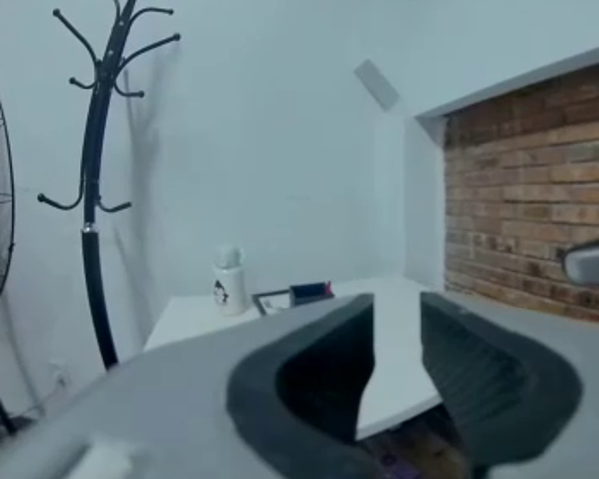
Q1. Checking: how far is the point at (x=449, y=264) from my camera right now in cm? Tell me briefly.
A1. Roughly 94.1cm from the viewpoint.

Q2. How far apart, point to point, are the point at (x=562, y=2) and the point at (x=438, y=69) in cm? Tell me briefly.
A2. Looks like 47.3cm.

Q3. Taking depth into account, what's the distance between the point at (x=206, y=166) and the point at (x=449, y=264) in cm? Tell me briefly.
A3. Just about 98.1cm.

Q4. depth of the point at (x=348, y=219)
(in cm) Answer in a sentence.
A4. It's roughly 103.2cm from the lens.

Q5. Say the depth of the point at (x=557, y=110). (in cm) Answer in a sentence.
A5. It's roughly 40.6cm from the lens.

